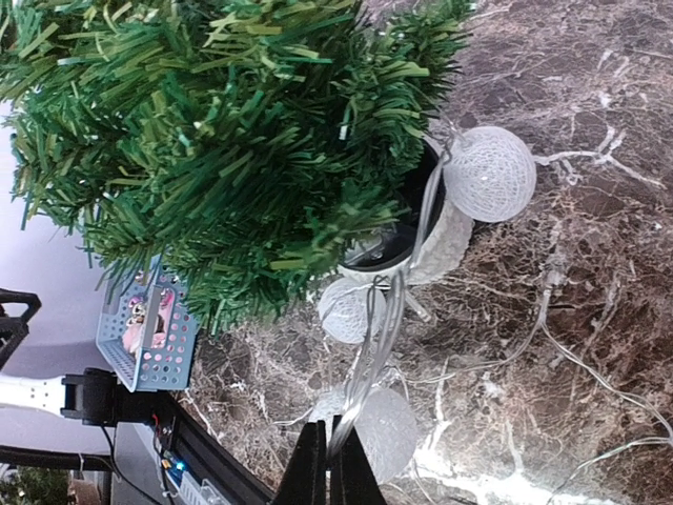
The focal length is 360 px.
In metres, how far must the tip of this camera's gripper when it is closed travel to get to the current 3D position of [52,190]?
0.125

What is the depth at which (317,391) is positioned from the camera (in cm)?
30.1

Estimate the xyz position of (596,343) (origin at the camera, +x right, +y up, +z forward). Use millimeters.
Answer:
(158, -53, 166)

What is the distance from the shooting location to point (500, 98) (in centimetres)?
25.0

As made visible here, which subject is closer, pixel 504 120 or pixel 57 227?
pixel 504 120

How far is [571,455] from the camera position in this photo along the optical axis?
0.155 m

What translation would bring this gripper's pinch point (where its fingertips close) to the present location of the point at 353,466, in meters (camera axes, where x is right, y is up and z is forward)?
(0.006, 0.005, -0.024)

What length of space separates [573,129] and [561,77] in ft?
0.167

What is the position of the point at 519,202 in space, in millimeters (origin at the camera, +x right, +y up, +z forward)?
(101, 26, 169)

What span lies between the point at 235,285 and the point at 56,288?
0.656m

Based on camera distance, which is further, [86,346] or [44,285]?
[86,346]

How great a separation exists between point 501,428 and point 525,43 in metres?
0.301

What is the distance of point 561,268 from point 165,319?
43.0 centimetres

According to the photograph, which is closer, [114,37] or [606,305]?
[114,37]

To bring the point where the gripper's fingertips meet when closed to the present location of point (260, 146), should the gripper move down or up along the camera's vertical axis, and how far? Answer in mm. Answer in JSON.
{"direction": "up", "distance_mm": 83}

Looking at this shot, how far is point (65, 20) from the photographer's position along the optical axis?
0.077 m

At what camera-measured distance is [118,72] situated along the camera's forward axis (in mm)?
81

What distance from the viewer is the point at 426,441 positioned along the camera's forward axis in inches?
8.75

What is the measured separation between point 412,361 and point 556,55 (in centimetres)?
27.0

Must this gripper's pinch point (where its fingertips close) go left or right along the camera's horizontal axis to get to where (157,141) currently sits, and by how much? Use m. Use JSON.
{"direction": "left", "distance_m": 0.043}

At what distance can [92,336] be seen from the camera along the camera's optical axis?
0.618 meters

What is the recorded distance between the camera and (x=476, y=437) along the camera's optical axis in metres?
0.200

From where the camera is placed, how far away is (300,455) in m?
0.074

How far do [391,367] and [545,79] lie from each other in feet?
0.840

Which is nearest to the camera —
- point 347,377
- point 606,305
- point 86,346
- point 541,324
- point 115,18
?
point 115,18

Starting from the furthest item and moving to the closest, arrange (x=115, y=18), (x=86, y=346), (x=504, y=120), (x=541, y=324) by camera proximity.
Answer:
(x=86, y=346) > (x=504, y=120) > (x=541, y=324) > (x=115, y=18)

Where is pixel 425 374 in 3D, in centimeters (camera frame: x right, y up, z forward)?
(7.0, -8.5, 23.9)
